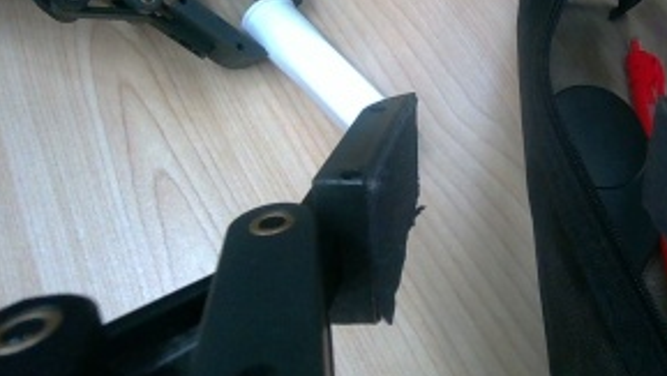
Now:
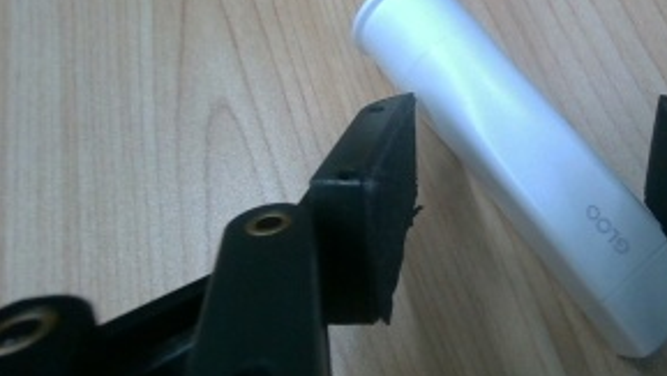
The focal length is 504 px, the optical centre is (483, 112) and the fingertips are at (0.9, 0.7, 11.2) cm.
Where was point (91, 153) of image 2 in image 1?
[82, 216]
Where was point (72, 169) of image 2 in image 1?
[73, 229]
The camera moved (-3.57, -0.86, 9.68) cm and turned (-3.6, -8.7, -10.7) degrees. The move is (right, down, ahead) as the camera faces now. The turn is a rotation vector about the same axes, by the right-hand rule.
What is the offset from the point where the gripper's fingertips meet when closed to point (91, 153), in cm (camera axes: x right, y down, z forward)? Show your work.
Same point in image 1: (82, 216)
Lens distortion: small
With the camera's turn undone = (82, 216) rotated by (3.6, 8.7, 10.7) degrees = (188, 114)
Shift in x = 188 - 91 = 97 px
Pixels from centre = 188 - 483 = -295 px
Depth = (focal length * move right - pixels from centre * move ahead) / shift = (504 * (-3.57) - (-295) * 9.68) / 97 = (-1799.28 - (-2855.6)) / 97 = 1056.32 / 97 = 10.9 cm
Right of the camera = (x - centre x) * depth / focal length = (91 - 483) * 10.9 / 504 = -8.5 cm
Down from the camera = (y - centre y) * depth / focal length = (153 - 112) * 10.9 / 504 = 0.9 cm
From the fingertips = (right, down, depth) - fingertips = (-8.5, 0.9, 10.9) - (0.9, 0.7, 11.2) = (-9.4, 0.2, -0.3) cm
Between the fingers? no
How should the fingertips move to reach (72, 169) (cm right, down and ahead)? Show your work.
Same point in image 1: (73, 229)
Lens distortion: small
With the camera's turn undone = (73, 229) rotated by (3.6, 8.7, 10.7) degrees = (179, 123)
Shift in x = 179 - 72 = 107 px
Pixels from centre = 179 - 483 = -304 px
Depth = (focal length * move right - pixels from centre * move ahead) / shift = (504 * (-3.57) - (-304) * 9.68) / 107 = (-1799.28 - (-2942.72)) / 107 = 1143.44 / 107 = 10.7 cm
Right of the camera = (x - centre x) * depth / focal length = (72 - 483) * 10.7 / 504 = -8.7 cm
Down from the camera = (y - centre y) * depth / focal length = (169 - 112) * 10.7 / 504 = 1.2 cm
From the fingertips = (right, down, depth) - fingertips = (-8.7, 1.2, 10.7) - (0.9, 0.7, 11.2) = (-9.6, 0.5, -0.5) cm
Between the fingers? no
